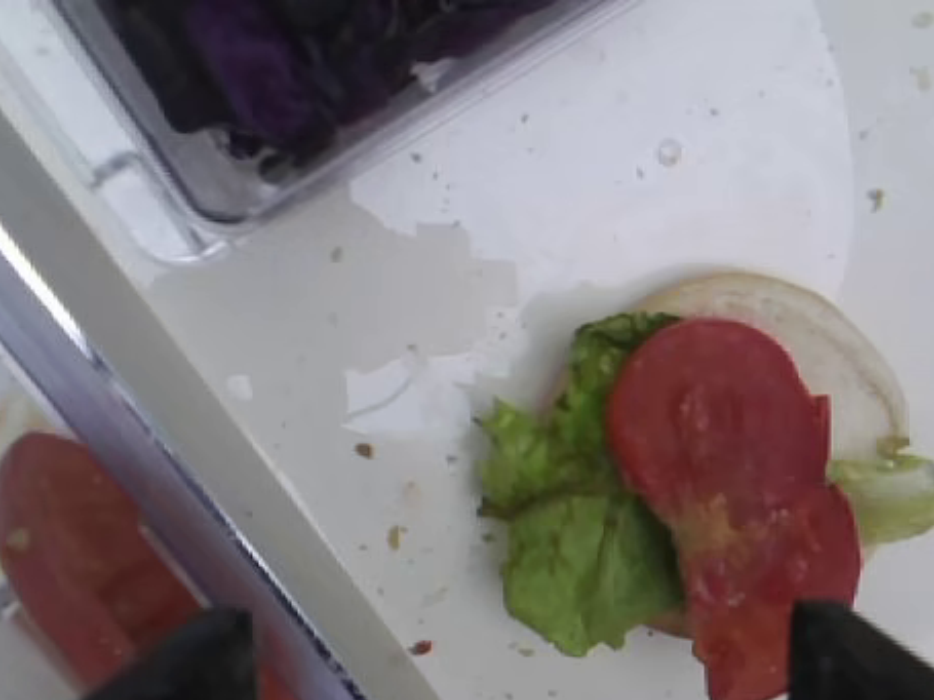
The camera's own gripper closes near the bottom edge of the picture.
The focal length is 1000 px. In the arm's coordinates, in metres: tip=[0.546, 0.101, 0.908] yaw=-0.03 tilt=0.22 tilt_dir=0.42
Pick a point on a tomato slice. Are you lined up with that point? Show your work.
Tomato slice: at (97, 590)
Spot straight below the gripper: (413, 422)
Error right in the image ≈ -0.063 m
Error up in the image ≈ -0.016 m
Image right, in the arm's axes = (cos(yaw), sin(yaw)) = (cos(-0.03), sin(-0.03)) = (1.000, -0.030)
Image up, in the arm's axes = (-sin(yaw), cos(yaw)) = (0.030, 1.000)
Move = error right · image right + error up · image up = -0.063 · (1.000, -0.030) + (-0.016) · (0.030, 1.000) = (-0.063, -0.014) m
Target = tip + move = (0.546, 0.101) + (-0.063, -0.014) = (0.483, 0.087) m
Distance to move = √((-0.063)² + (-0.014)²) = 0.065 m
Lined up (within 0.02 m)? 0.065 ≥ 0.02, so no
